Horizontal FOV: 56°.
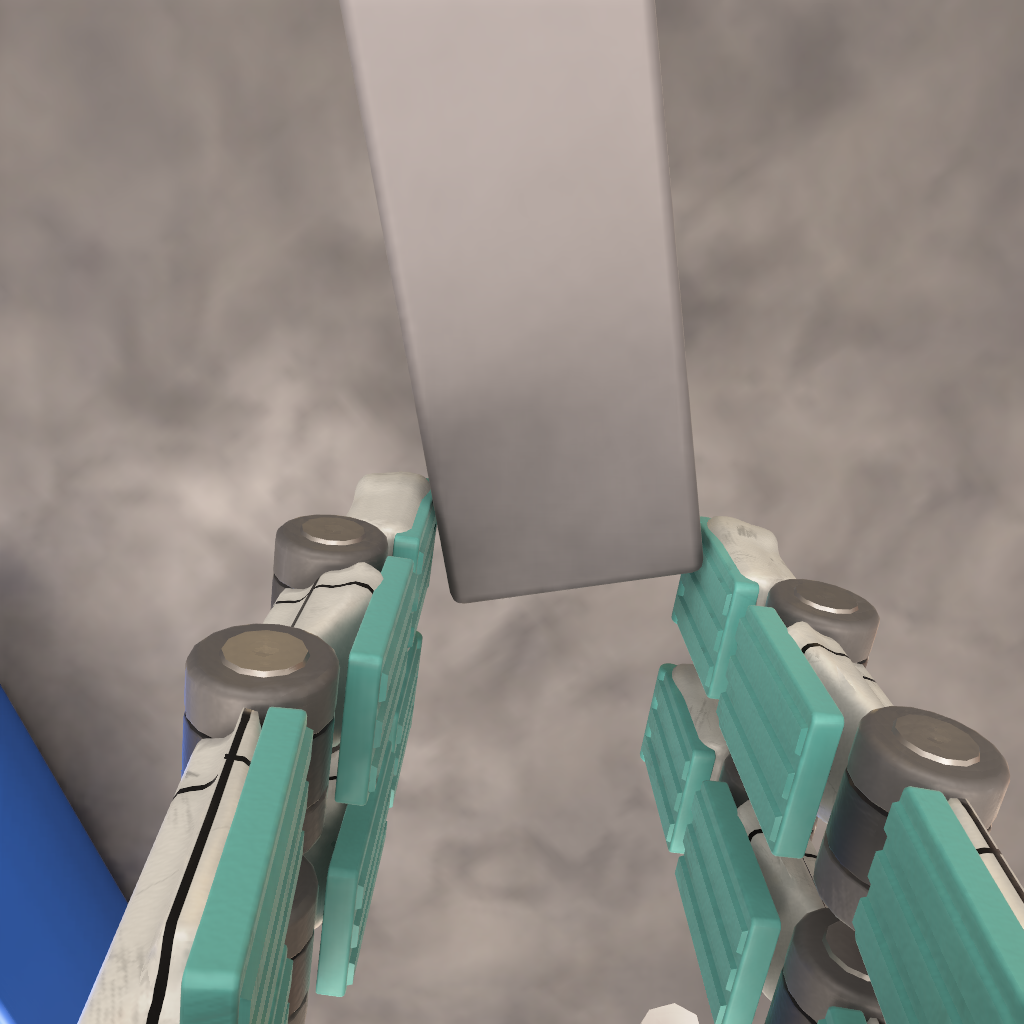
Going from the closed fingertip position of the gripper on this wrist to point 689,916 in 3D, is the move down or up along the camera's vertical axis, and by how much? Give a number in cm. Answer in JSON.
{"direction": "down", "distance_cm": 3.0}

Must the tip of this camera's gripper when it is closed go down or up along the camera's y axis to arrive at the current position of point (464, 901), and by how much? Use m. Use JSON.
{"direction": "down", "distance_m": 0.096}

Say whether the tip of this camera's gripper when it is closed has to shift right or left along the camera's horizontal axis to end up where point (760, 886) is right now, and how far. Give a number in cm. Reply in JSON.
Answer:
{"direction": "right", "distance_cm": 2.5}

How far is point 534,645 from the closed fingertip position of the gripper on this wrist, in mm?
122

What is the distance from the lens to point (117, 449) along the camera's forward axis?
24.9cm

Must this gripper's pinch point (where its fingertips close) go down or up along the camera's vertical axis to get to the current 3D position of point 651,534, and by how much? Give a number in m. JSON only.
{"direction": "up", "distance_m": 0.023}

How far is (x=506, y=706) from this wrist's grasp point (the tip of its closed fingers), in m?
0.13

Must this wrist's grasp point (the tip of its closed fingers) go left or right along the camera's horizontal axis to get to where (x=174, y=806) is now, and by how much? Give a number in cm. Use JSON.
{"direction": "left", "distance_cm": 3.5}

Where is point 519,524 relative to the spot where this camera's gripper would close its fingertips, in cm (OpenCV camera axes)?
(-0.5, -2.4, -0.3)

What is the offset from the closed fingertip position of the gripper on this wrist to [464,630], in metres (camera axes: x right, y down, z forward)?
(-0.019, 0.007, 0.120)

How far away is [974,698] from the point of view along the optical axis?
27.5cm

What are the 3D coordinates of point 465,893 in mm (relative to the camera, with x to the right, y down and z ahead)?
(-15, 120, 299)

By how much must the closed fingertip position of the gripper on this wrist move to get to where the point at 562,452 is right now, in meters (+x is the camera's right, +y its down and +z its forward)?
(0.001, -0.035, -0.007)

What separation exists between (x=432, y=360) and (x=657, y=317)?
0.106 ft

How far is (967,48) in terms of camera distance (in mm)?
217

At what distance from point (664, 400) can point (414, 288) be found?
0.128ft

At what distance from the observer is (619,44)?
0.12 metres

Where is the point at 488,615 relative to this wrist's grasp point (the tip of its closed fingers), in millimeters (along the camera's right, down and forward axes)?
(-12, 3, 118)

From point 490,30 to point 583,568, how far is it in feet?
0.25

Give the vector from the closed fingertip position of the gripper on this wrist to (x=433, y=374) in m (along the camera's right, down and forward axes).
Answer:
(-0.017, -0.046, -0.011)
